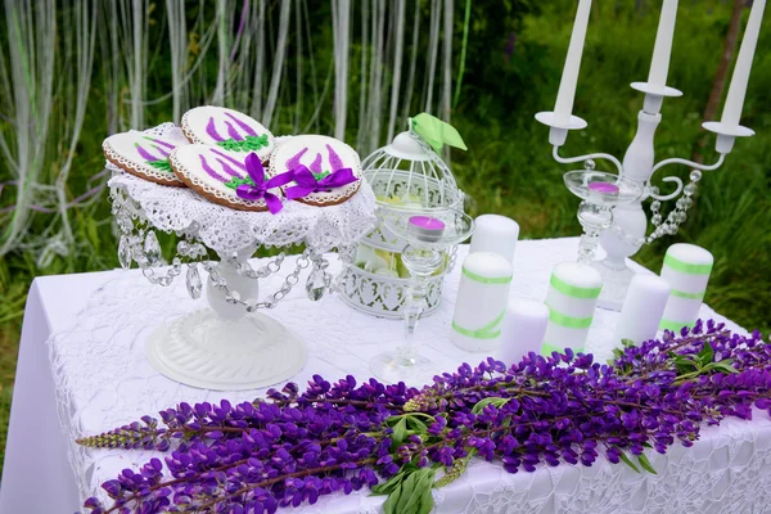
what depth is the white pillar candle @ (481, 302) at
Close to 145.2 cm.
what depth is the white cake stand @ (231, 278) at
Close to 133.8 cm.
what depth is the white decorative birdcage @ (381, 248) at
Close to 148.4 cm.
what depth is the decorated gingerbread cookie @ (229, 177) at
Close to 123.9 cm.
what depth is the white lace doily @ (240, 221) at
Close to 120.5 cm.
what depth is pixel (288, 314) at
Close to 151.0 cm.
